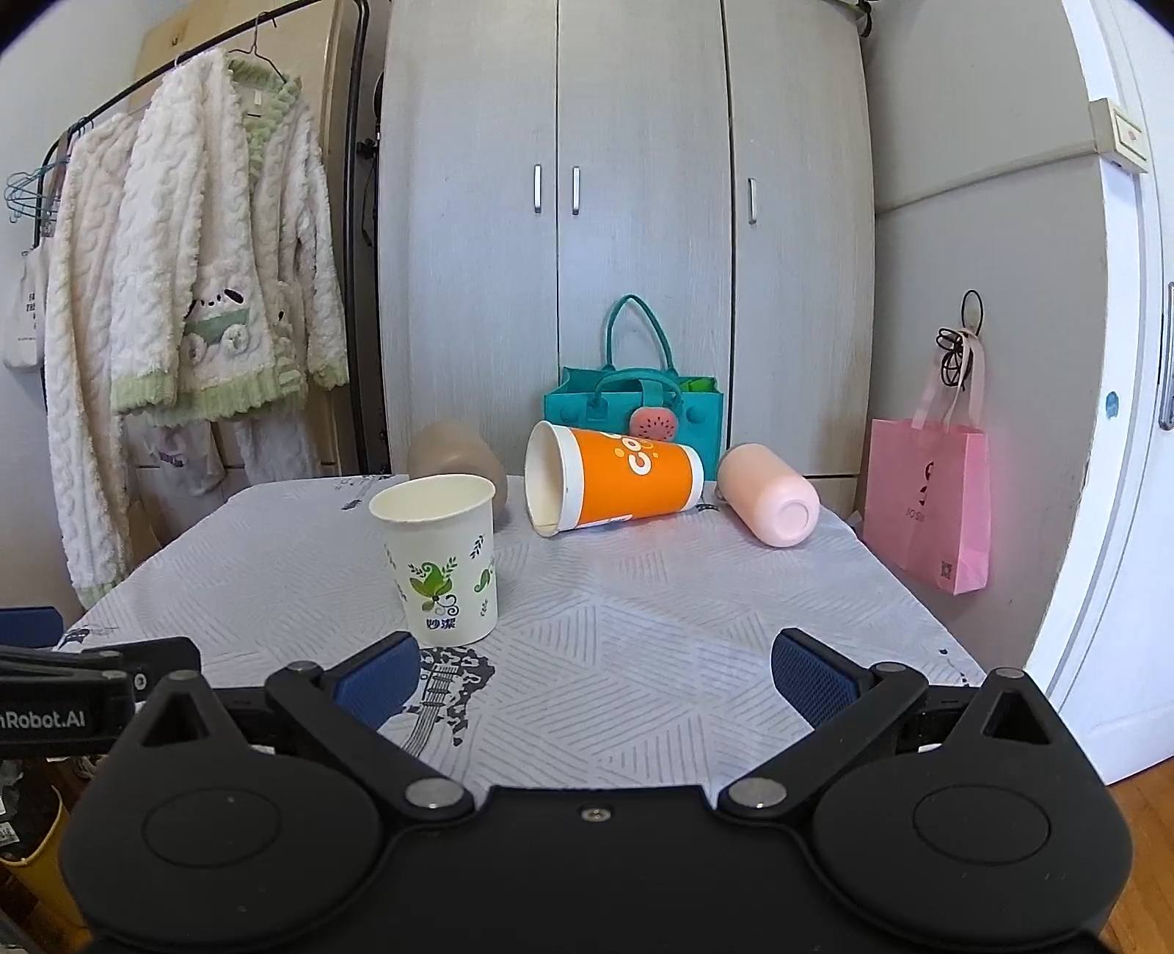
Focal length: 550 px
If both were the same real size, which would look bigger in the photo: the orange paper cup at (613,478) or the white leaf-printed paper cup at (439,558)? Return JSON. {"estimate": "the white leaf-printed paper cup"}
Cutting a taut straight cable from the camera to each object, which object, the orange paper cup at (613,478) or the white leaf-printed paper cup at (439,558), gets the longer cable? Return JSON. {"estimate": "the orange paper cup"}
